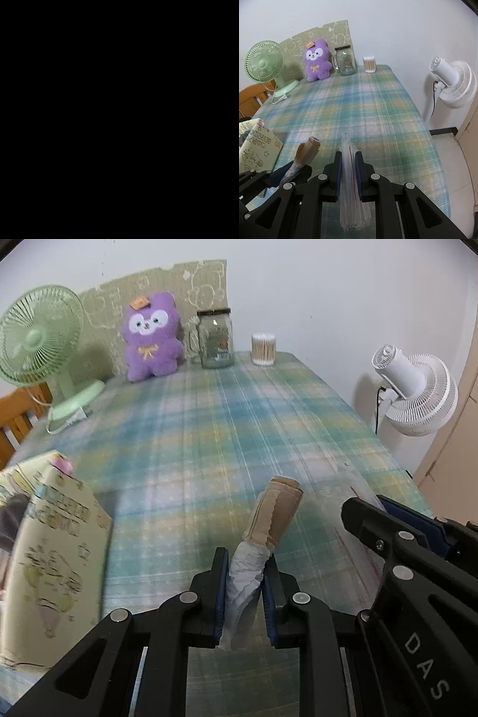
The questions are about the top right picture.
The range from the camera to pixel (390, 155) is 0.19m.
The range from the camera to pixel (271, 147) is 0.20m.
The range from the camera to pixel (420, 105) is 0.76m.
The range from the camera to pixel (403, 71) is 0.59m.
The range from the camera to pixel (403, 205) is 0.06m.
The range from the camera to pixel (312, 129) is 0.27m.
